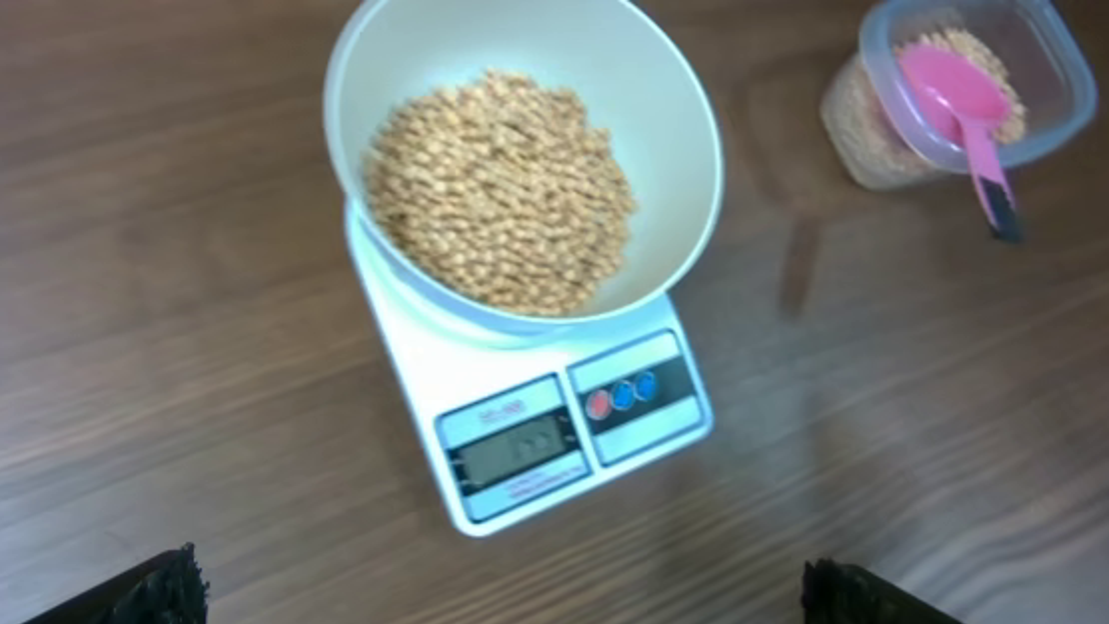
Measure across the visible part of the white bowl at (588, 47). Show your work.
True size ≈ 16.4 cm
Opposite edges: (334, 166), (722, 166)
Size in the image = 722 − 334 = 388 px
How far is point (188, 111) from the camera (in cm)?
33.3
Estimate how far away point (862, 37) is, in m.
0.382
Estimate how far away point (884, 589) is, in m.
0.083
